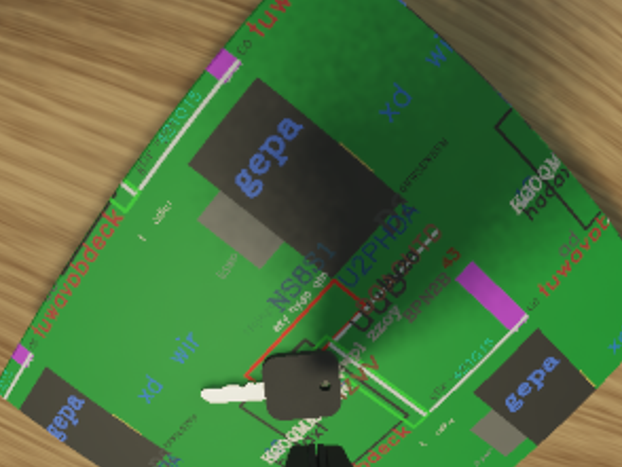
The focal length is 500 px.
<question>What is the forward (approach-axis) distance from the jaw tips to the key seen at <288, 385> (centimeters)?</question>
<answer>3.3</answer>
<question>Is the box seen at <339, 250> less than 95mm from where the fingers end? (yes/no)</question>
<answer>Yes</answer>
